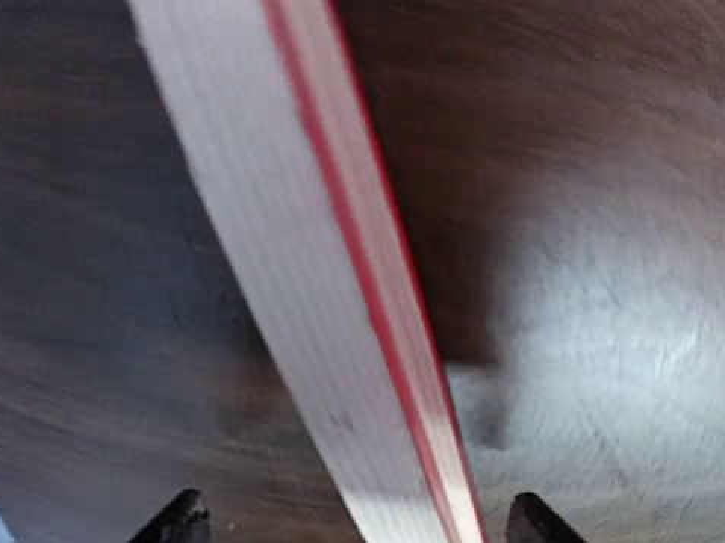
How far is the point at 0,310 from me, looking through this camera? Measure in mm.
About 100 mm from the camera.

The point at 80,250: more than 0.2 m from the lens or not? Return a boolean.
False

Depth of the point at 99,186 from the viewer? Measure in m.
Roughly 0.08 m from the viewpoint.

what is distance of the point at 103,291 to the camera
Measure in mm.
About 94 mm from the camera.

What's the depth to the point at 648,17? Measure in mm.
Depth: 65 mm.

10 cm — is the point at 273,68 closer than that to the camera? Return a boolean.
True

